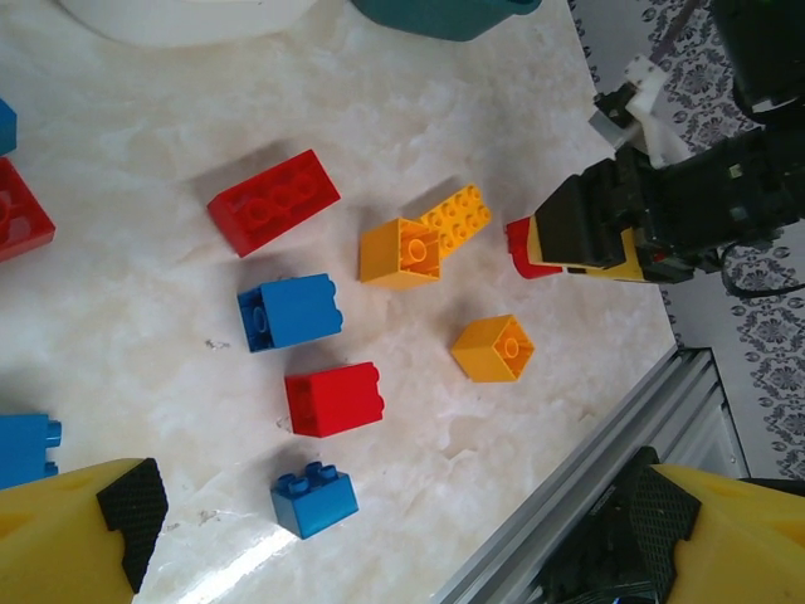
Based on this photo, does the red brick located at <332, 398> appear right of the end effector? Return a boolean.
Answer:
False
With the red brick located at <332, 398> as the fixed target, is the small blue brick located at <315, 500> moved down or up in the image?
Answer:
up
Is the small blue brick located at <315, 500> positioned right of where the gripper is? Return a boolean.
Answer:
False
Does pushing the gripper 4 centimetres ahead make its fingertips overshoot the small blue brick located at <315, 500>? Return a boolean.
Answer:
False
